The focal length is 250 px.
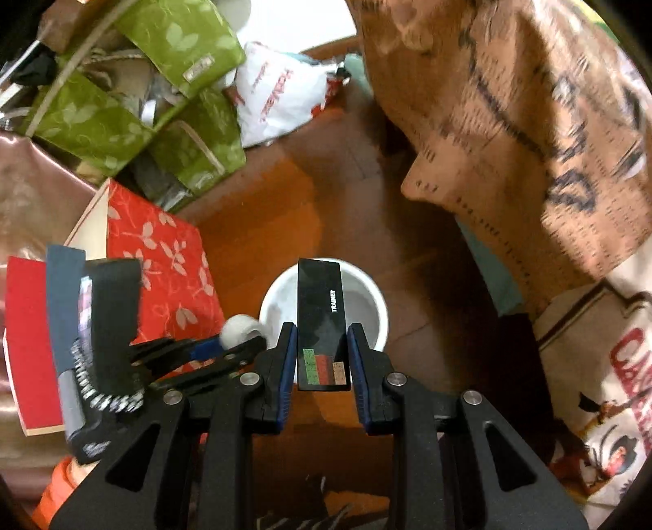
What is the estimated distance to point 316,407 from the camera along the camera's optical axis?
0.482 meters

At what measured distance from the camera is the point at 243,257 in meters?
0.606

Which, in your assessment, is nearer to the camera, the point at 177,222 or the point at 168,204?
the point at 177,222

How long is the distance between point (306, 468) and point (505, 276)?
585mm

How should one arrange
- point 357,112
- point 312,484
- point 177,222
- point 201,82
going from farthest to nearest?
1. point 357,112
2. point 177,222
3. point 312,484
4. point 201,82

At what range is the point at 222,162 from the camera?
2.042 ft

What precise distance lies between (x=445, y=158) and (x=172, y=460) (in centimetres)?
22.5

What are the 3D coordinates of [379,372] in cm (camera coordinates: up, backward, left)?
(-3.6, -8.2, -2.2)

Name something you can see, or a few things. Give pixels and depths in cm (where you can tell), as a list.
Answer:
- roll (238, 326): 19.7 cm
- printed cover (529, 122)
- white plastic bag (276, 93): 54.2 cm
- flat black box (320, 310): 12.3 cm

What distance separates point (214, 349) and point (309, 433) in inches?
16.11

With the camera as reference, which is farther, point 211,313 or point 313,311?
point 211,313

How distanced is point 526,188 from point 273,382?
0.205 m

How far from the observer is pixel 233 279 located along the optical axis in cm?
60.0

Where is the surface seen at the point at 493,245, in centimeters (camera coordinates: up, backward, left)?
(2.4, -20.3, -17.2)

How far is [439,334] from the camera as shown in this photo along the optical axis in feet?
1.486

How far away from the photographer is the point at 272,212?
2.010 feet

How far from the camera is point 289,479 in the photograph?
449 mm

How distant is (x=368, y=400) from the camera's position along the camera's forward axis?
70 mm
